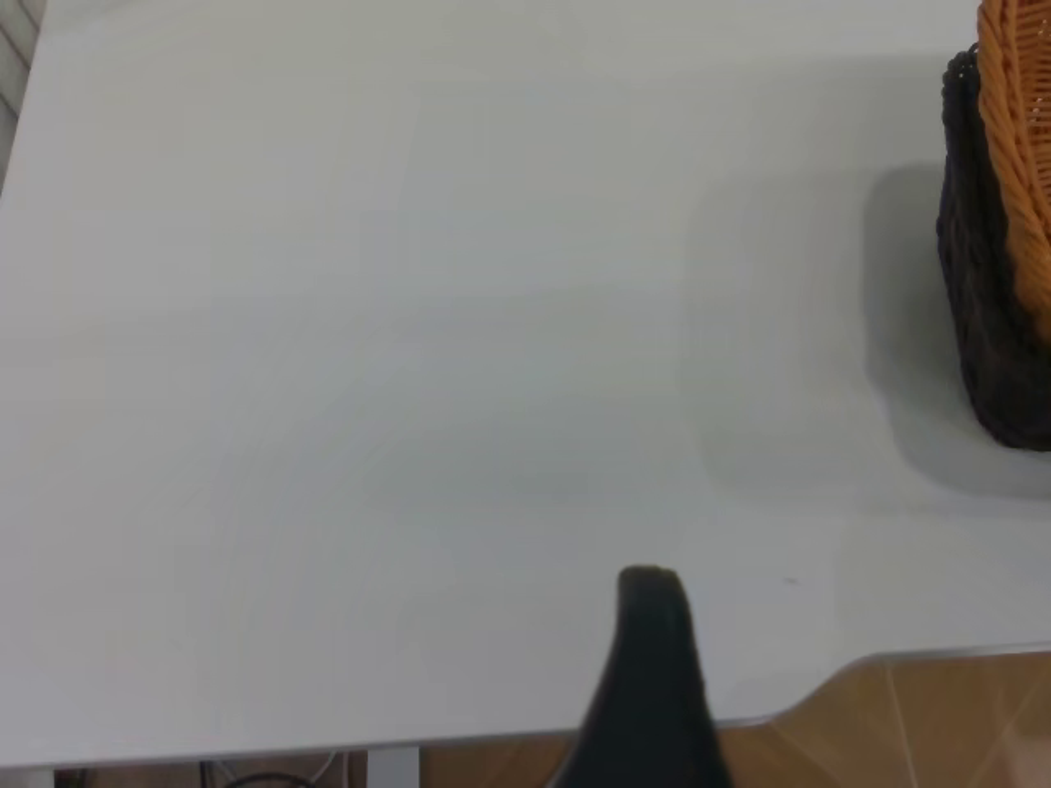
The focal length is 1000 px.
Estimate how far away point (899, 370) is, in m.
0.533
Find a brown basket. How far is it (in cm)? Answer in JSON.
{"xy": [1005, 361], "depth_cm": 42.9}
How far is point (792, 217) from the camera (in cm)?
57.8
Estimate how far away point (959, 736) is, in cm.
129.0
